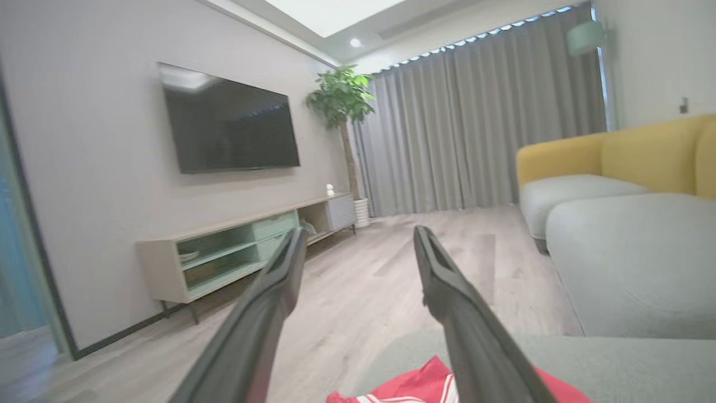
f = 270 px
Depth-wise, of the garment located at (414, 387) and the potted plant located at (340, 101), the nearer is the garment.
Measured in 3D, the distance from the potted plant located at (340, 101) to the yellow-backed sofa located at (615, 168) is 2.59 metres.
